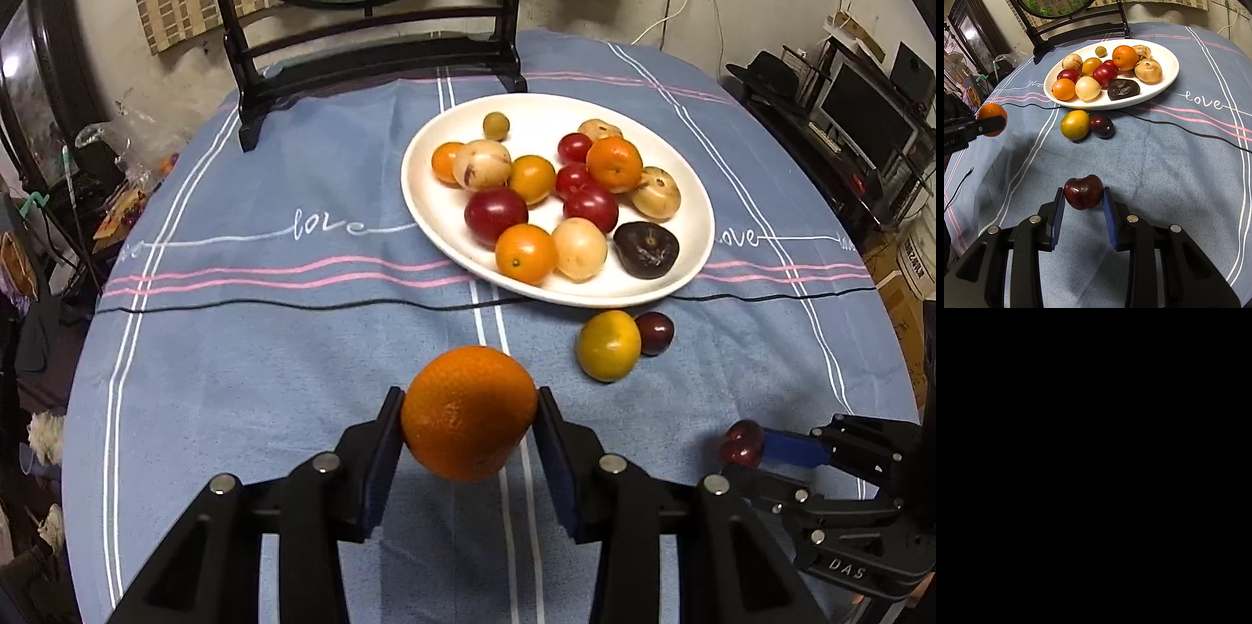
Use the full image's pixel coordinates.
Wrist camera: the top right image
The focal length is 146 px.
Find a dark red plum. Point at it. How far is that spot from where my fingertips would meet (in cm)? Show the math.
Where the fingertips would meet: at (1085, 194), depth: about 12.9 cm
Dark red plum: at (1083, 192), depth: about 10.6 cm
Ahead = object depth - fingertip depth = 10.6 - 12.9 = -2.3 cm
Right of the fingertips: about -0.2 cm
Down from the fingertips: about -0.9 cm
Distance = sqrt(ahead^2 + right^2 + down^2) = sqrt((-2.3)^2 + (-0.2)^2 + (-0.9)^2) = 2.5 cm
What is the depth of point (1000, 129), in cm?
15.6
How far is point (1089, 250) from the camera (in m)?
0.12
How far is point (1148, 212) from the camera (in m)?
0.12
